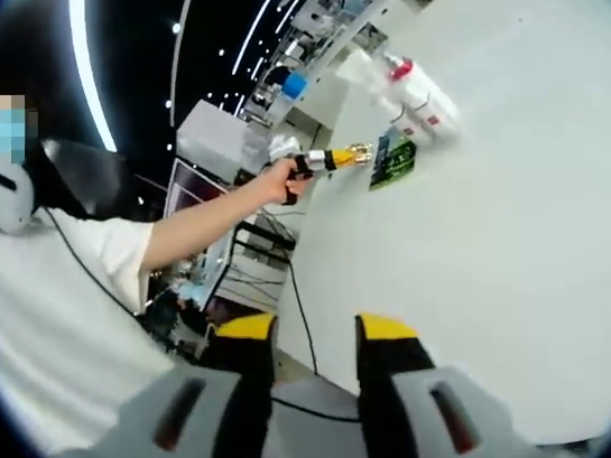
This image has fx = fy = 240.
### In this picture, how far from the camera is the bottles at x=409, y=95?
9.8 inches.

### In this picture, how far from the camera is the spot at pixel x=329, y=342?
13.9 inches.

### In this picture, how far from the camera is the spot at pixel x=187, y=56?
106.7 inches.

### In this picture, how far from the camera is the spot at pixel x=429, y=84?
9.4 inches.

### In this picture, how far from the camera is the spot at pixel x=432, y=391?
2.0 inches.

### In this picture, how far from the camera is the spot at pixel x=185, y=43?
93.9 inches.

